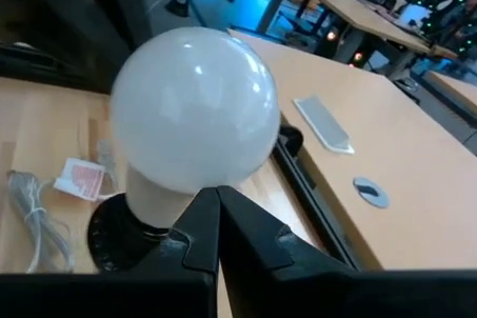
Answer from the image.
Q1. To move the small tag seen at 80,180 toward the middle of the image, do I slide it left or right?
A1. Right.

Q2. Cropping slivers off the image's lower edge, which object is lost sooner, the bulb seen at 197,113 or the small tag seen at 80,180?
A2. The small tag.

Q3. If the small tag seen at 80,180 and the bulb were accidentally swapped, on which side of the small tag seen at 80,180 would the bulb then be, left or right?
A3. Left.

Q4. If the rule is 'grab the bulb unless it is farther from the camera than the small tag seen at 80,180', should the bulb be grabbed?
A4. Yes.

